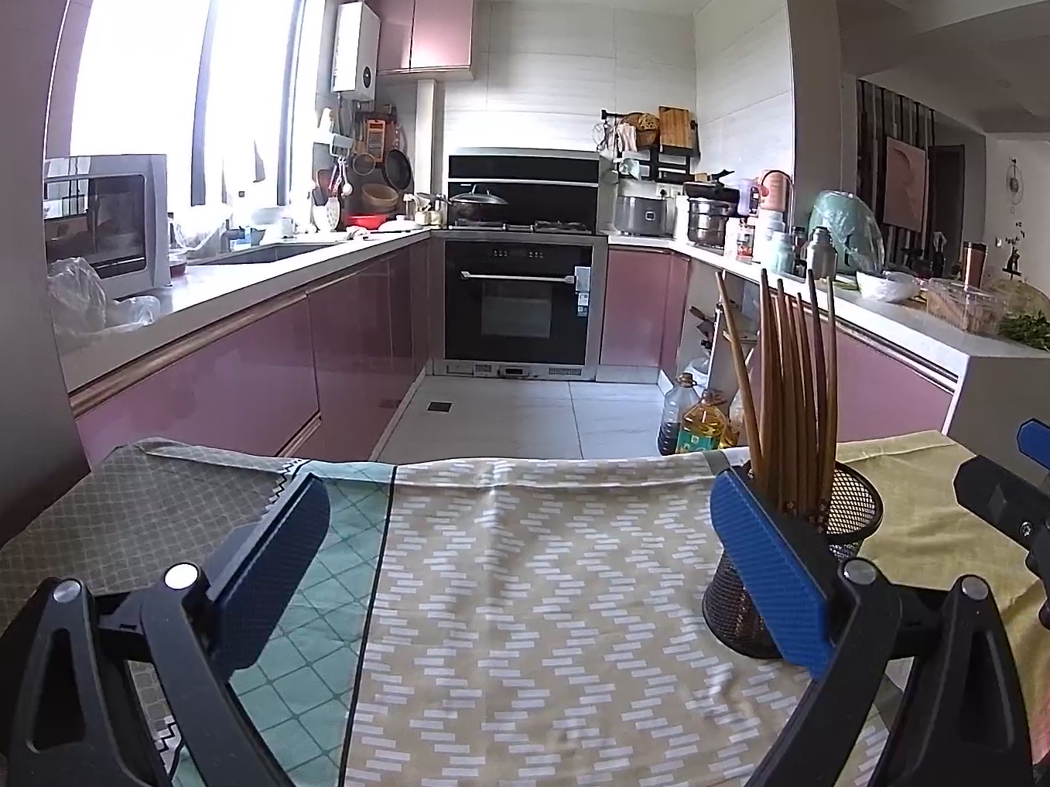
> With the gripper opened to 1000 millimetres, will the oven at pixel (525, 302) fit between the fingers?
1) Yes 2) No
1)
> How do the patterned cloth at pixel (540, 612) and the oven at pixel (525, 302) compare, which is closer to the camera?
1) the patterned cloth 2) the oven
1)
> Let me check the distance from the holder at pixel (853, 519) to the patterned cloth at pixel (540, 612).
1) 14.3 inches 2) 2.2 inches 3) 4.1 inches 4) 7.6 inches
4)
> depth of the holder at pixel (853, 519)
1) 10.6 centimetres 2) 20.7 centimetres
2)
